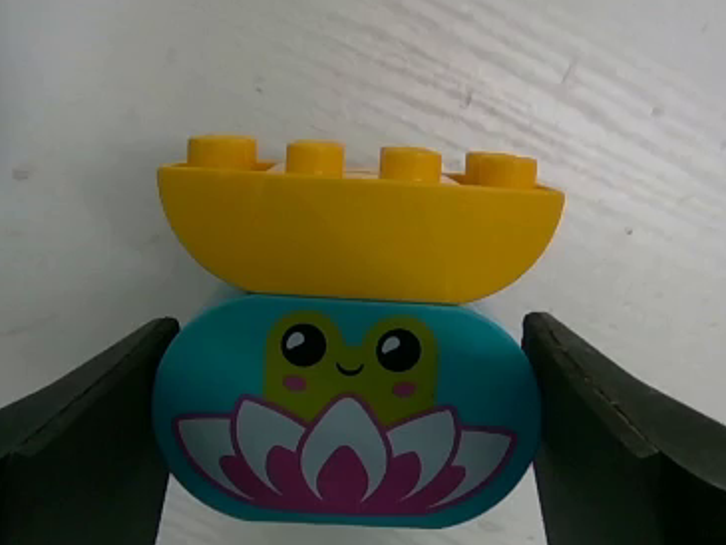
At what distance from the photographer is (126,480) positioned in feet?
0.374

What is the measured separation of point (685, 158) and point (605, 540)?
0.116m

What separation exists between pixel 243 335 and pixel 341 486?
0.096 ft

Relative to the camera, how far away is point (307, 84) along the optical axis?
176 millimetres

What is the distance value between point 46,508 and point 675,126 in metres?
0.155

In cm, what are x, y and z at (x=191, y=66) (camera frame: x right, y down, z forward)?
(-3.8, -4.6, 17.4)

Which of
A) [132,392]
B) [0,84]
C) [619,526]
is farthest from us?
[0,84]

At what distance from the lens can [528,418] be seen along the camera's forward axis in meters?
0.127

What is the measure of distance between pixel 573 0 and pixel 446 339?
9.7 cm

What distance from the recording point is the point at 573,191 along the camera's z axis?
182 mm

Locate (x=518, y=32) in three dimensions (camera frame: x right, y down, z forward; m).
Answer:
(0.035, -0.055, 0.177)

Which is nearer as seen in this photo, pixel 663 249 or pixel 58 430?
pixel 58 430

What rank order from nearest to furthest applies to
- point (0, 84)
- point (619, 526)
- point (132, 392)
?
point (619, 526), point (132, 392), point (0, 84)

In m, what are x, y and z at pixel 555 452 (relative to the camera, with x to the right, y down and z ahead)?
(0.029, 0.027, 0.120)

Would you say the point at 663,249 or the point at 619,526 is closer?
the point at 619,526

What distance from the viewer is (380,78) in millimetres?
176

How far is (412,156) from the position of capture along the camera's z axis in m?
0.119

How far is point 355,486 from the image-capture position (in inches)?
5.05

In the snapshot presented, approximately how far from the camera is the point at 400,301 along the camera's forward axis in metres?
0.124

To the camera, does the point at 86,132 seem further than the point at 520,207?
Yes

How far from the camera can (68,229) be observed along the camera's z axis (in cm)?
17.7
